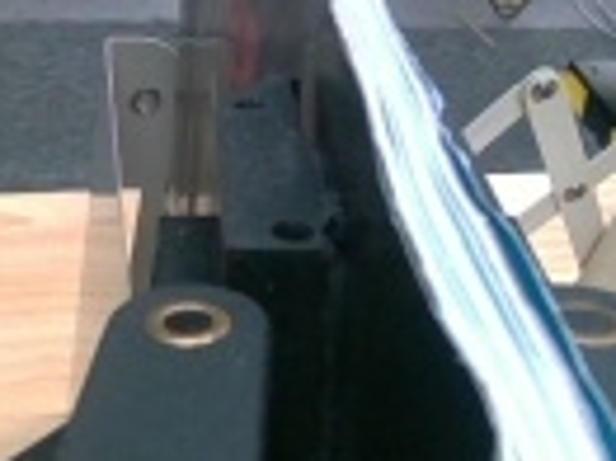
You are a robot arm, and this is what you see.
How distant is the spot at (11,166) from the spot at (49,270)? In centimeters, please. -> roughly 96.8 cm
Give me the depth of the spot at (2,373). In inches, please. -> Maybe 15.3 in.
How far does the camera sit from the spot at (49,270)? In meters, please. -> It's roughly 0.429 m from the lens.
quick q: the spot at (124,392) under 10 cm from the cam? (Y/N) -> Y
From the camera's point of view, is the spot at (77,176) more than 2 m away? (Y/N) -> N
